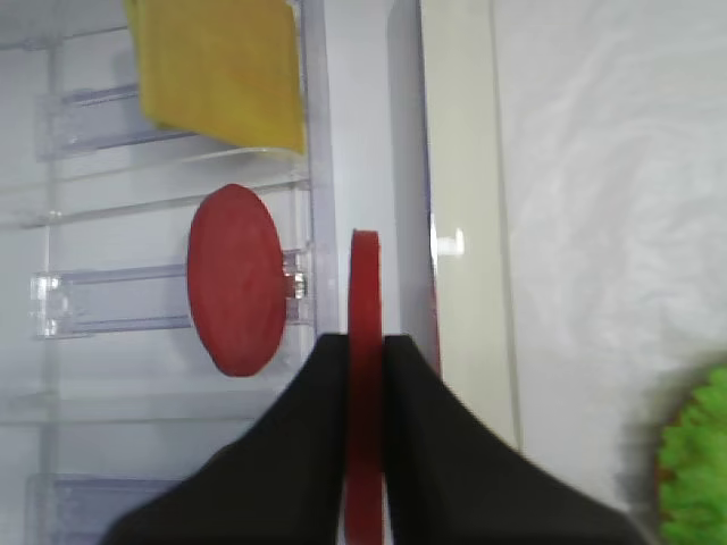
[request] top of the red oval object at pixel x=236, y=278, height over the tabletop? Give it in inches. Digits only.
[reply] 3.3
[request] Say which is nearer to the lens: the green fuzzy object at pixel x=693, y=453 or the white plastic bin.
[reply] green fuzzy object
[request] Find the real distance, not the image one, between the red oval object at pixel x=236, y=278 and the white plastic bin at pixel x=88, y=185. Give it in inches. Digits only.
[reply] 6.0
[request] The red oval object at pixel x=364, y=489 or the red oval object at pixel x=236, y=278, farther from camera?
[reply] red oval object at pixel x=236, y=278
